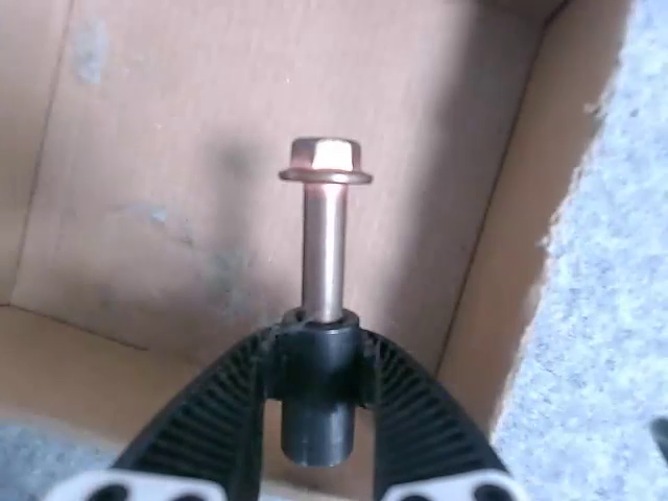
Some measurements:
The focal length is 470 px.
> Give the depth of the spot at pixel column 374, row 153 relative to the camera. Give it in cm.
17.9 centimetres
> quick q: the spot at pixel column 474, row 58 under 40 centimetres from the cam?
Yes
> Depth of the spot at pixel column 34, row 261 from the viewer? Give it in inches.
7.5 inches
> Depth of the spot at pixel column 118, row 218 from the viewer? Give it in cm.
18.6 centimetres
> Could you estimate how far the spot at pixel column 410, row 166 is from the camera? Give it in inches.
7.1 inches
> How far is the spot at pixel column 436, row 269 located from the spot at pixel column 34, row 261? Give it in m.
0.160 metres
